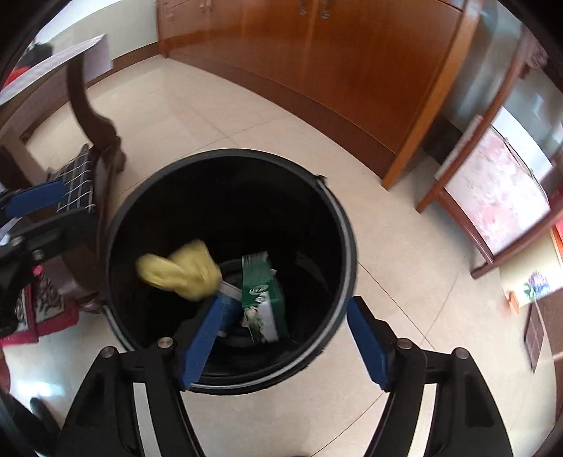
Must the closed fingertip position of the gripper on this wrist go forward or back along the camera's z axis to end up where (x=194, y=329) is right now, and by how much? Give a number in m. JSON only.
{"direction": "back", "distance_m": 0.049}

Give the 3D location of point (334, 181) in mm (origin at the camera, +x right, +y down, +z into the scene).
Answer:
(134, -163, 549)

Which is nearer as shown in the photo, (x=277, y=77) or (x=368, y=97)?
(x=368, y=97)

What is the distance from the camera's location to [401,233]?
49.3cm

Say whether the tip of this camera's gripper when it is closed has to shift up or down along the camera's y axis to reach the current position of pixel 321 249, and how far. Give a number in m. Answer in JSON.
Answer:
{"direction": "up", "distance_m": 0.029}

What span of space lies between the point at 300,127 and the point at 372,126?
0.868 ft

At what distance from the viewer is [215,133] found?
2.011 ft

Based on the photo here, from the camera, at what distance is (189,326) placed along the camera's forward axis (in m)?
0.082

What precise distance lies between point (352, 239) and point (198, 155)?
0.191 metres

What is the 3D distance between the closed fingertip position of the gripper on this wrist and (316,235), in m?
0.122

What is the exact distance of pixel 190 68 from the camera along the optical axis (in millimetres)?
997

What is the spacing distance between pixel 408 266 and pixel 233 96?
90.6 centimetres

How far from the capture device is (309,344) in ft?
0.464

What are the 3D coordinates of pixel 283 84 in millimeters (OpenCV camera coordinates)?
(-4, -565, 625)

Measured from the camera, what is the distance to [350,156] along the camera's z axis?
0.608m

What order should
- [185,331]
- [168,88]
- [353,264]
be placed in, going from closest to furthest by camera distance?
[185,331]
[353,264]
[168,88]

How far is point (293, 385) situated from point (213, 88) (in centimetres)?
115.7

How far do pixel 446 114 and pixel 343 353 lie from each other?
2.109ft

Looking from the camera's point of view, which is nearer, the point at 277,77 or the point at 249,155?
the point at 249,155

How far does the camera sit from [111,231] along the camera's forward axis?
0.166 meters

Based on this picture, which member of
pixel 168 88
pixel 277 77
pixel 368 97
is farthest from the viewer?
pixel 168 88

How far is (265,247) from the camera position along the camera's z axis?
0.340 m

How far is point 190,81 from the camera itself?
0.864 m

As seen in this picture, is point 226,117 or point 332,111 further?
point 226,117

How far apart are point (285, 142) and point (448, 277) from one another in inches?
23.97

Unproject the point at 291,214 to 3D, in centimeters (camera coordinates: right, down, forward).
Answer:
(0.9, -3.3, 26.2)

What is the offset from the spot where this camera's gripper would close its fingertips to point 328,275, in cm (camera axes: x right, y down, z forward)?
(4.4, -0.3, 8.6)
